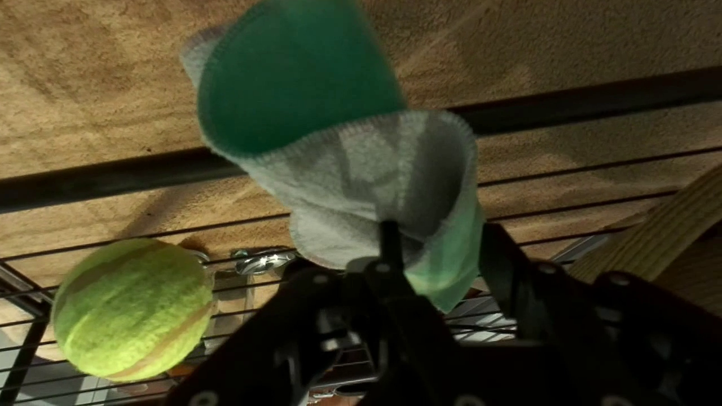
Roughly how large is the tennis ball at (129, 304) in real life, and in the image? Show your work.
Physical span ≈ 5.9 cm
Endpoints: (107, 246), (157, 374)
Span in the image = √((157 - 107)² + (374 - 246)²) = 137 px
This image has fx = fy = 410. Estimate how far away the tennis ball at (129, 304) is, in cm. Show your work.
Distance = focal length × physical span / span in the image = 410 × 5.9 / 137 = 17.7 cm
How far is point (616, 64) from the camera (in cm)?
31.6
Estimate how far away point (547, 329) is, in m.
0.099
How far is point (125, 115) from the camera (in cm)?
30.4
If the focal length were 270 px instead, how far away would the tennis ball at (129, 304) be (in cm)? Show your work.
Distance = focal length × physical span / span in the image = 270 × 5.9 / 137 = 11.6 cm
